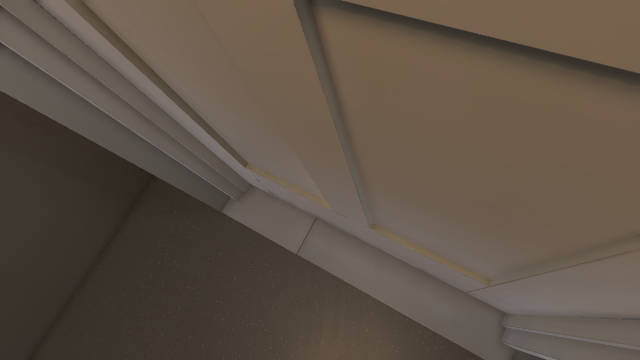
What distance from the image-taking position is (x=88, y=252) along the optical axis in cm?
105.9

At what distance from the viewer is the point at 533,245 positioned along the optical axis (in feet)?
1.21

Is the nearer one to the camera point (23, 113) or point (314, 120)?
point (314, 120)

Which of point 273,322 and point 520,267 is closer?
point 520,267

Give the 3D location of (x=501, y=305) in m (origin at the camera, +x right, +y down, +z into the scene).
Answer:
(0.393, 0.271, 0.743)

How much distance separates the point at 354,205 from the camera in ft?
1.90

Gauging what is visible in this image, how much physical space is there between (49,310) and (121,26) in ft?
3.33

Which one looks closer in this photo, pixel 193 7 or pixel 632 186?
pixel 632 186

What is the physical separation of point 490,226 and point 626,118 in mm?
240

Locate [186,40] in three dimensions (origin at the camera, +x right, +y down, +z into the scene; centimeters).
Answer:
(-13.3, -13.9, 34.2)

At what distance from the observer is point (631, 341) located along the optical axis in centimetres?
35.9

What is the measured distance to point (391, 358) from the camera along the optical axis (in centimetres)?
83.1

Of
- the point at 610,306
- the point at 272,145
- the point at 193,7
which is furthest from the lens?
the point at 272,145

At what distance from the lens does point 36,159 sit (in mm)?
825

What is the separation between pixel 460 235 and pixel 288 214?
614 mm

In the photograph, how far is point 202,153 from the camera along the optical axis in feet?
2.67

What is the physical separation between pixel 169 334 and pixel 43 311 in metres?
0.39

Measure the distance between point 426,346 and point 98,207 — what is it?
3.254 ft

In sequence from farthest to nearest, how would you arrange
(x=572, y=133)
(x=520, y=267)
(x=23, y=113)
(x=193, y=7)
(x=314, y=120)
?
(x=23, y=113) > (x=520, y=267) > (x=314, y=120) > (x=193, y=7) > (x=572, y=133)

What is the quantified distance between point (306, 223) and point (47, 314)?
2.685ft

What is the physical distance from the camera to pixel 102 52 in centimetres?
50.0

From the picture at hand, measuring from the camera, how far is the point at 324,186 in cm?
56.3

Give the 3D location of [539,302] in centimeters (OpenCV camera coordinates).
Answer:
(34.1, 19.0, 53.3)
